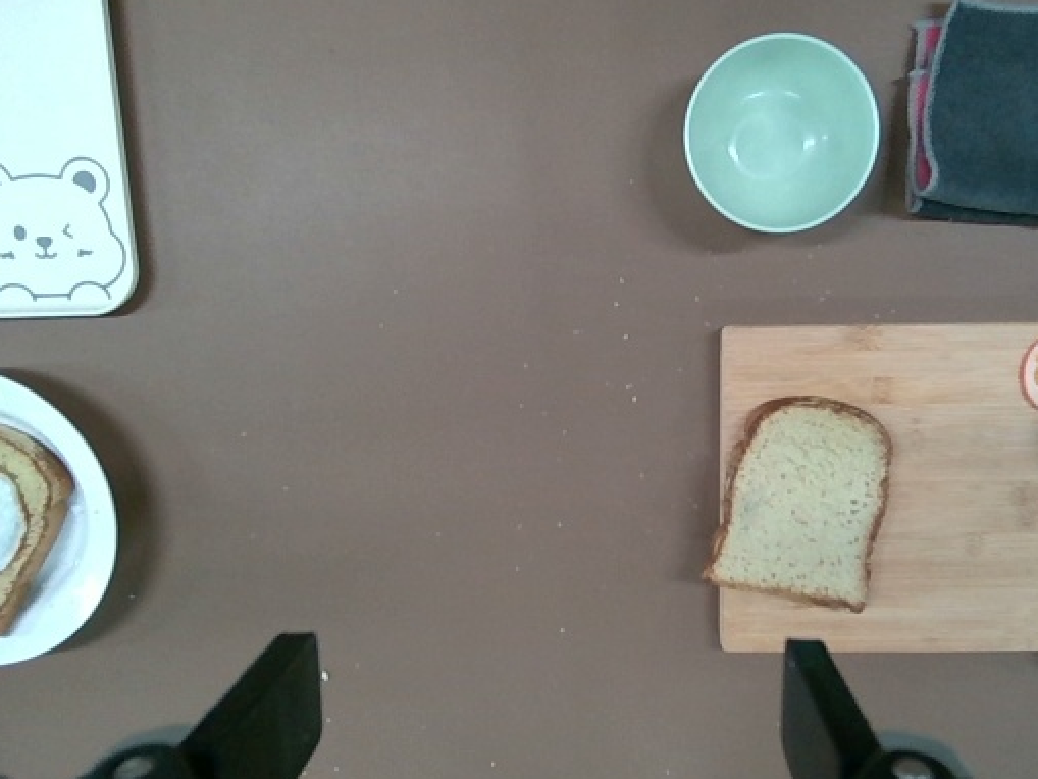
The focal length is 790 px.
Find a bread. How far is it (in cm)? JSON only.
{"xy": [812, 457], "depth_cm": 53.4}
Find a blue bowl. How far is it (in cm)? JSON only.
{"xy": [780, 131], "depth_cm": 52.0}
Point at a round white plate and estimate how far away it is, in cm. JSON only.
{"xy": [72, 580], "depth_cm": 57.8}
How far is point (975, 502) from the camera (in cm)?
55.3
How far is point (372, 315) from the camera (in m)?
0.56
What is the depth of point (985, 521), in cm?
55.4
